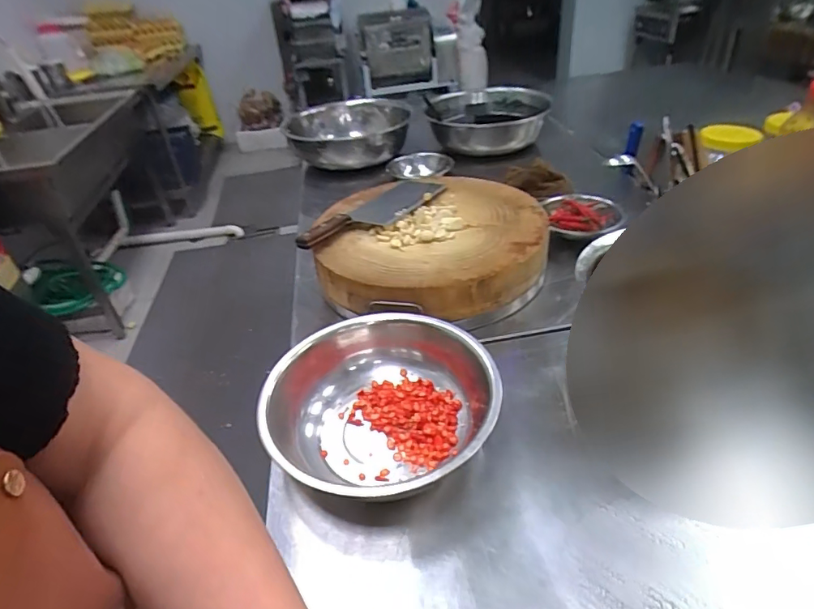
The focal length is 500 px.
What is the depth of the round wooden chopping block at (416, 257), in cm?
88.1
